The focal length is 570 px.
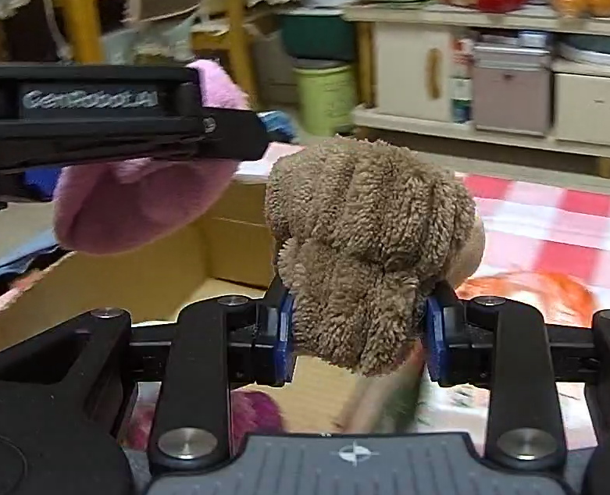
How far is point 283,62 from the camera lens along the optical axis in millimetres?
1859

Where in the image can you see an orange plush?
[519, 288]

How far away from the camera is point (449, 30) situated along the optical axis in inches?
53.40

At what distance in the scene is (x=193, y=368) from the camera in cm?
8.2

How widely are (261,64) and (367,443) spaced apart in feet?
6.451

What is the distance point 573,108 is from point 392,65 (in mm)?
505

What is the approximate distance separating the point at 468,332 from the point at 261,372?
0.123 feet

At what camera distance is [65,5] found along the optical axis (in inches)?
61.51

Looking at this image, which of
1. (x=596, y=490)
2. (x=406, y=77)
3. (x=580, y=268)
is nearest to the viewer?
(x=596, y=490)

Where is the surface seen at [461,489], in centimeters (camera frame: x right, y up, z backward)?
(1.6, -2.6, -5.8)

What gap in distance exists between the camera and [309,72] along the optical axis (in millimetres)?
1723

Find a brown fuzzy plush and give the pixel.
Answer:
(373, 241)

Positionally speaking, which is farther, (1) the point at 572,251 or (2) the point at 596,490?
(1) the point at 572,251

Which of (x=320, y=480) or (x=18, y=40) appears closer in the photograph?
(x=320, y=480)

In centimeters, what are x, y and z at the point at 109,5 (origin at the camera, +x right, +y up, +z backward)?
(-64.3, 74.9, -172.2)

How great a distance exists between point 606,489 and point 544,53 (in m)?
1.343

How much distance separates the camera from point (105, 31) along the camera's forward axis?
174.8cm

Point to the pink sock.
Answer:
[134, 197]

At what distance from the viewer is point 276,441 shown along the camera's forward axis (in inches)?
2.60

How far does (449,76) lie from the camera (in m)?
1.420
